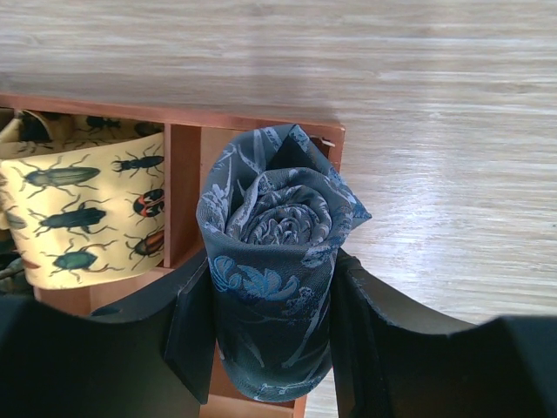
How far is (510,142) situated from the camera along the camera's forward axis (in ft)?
0.644

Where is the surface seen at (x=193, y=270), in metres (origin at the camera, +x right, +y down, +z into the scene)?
(-0.026, 0.019, 0.104)

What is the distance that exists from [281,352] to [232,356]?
0.019 metres

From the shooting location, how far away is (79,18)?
8.09 inches

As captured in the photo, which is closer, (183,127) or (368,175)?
(183,127)

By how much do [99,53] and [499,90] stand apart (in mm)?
239

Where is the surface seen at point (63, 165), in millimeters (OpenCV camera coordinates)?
(-93, -19, 145)

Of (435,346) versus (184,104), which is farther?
(184,104)

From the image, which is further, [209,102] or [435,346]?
[209,102]

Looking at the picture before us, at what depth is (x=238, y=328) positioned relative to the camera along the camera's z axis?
4.25 inches

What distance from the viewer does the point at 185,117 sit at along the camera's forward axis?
0.167 meters

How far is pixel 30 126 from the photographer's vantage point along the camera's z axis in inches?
7.10

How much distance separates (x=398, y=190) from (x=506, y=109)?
7.4cm

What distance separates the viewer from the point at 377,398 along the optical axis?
0.072 m

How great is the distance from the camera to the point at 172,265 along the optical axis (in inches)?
7.38

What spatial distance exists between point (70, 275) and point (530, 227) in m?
0.259

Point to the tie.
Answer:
(270, 287)

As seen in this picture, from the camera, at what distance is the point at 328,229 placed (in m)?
0.116
